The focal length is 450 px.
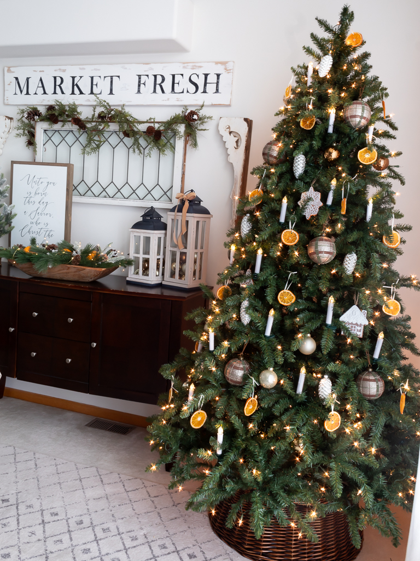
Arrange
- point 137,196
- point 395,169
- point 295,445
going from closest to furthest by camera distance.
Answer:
point 295,445 < point 395,169 < point 137,196

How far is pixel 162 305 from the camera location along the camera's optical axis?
225 cm

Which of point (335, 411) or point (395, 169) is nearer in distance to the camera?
point (335, 411)

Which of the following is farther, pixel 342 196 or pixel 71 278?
pixel 71 278

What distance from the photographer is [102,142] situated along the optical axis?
109 inches

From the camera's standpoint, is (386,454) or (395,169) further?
(395,169)

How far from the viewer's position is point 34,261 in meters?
2.41

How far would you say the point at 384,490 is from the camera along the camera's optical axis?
1.63 m

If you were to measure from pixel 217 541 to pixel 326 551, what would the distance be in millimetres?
427

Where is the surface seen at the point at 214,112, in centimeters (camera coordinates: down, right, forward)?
(-95, 2, 256)

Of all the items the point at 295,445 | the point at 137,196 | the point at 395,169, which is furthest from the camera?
the point at 137,196

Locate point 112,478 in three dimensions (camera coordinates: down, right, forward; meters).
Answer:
(0.96, -0.47, 2.20)

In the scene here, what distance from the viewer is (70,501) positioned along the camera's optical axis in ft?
6.56

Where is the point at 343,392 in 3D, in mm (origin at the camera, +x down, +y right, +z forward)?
(392, 468, 1580)

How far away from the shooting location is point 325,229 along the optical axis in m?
1.60

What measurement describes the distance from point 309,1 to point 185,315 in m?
1.73

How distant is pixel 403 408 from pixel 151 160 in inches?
75.0

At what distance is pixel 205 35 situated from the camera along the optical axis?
2.54m

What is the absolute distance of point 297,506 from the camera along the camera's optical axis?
1.66m

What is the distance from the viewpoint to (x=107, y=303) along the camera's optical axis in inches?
92.4

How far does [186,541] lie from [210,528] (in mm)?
137

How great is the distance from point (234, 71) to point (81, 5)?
928mm

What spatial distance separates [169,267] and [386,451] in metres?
1.36
